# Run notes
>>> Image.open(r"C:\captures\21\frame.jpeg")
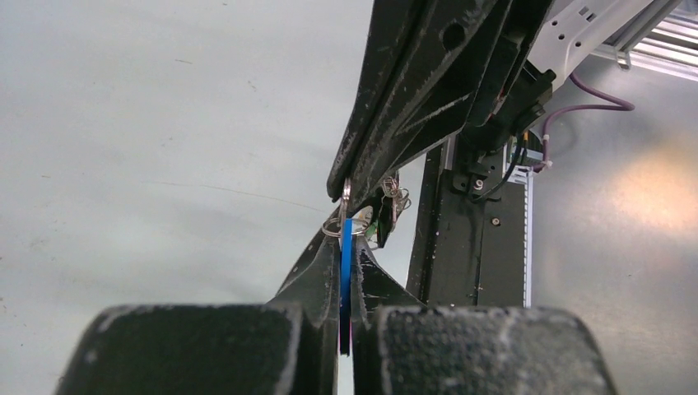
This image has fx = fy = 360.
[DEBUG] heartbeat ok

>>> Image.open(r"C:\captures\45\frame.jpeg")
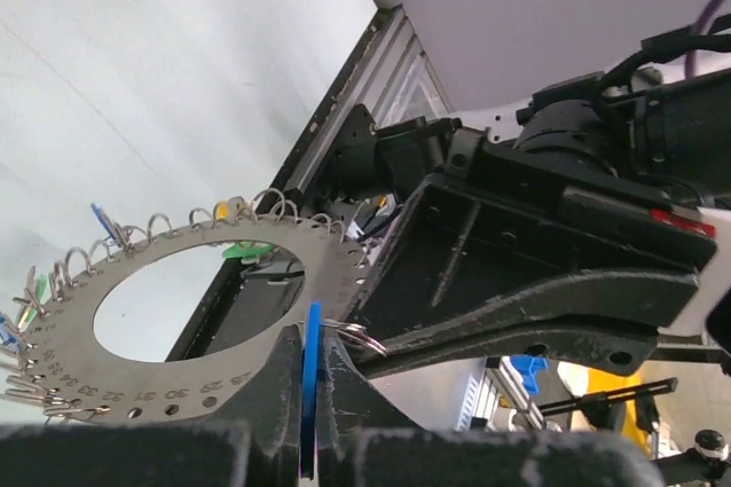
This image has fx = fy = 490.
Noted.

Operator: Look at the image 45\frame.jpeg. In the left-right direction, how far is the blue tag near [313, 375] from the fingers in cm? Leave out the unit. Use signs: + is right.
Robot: 0.1
